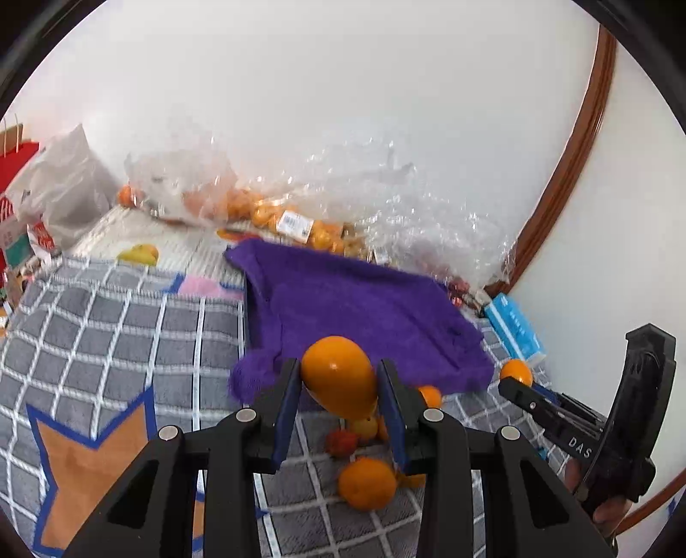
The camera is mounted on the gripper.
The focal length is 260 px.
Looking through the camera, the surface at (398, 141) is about 44.1 centimetres away.
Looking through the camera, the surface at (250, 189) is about 42.1 centimetres away.
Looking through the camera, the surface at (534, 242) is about 61.1 centimetres away.
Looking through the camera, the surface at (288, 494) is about 14.7 centimetres away.
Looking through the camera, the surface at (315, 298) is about 33.0 centimetres away.
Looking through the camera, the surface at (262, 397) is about 8.7 centimetres away.
